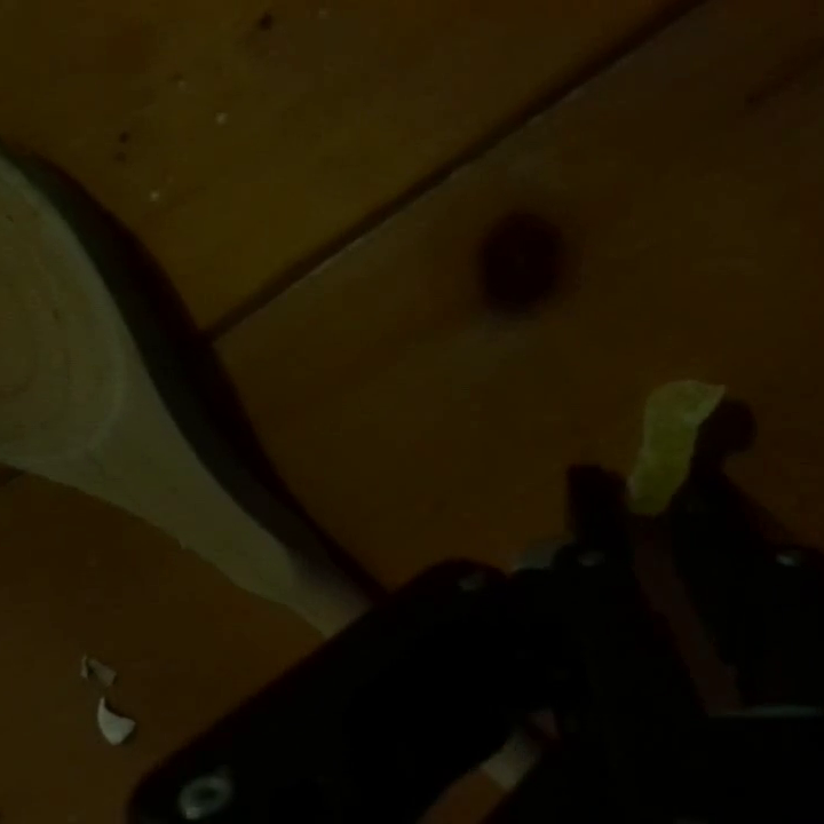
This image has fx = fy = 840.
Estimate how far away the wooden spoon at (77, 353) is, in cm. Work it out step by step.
Actual size ~ 5.0 cm
Endpoints: (19, 468), (136, 240)
Apparent size = sqrt((136 - 19)**2 + (468 - 240)**2) = 256 px
Depth = focal length * actual size / apparent size = 840 * 5.0 / 256 = 16.4 cm
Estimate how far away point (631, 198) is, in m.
0.15
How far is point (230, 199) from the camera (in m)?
0.16
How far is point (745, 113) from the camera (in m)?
0.15
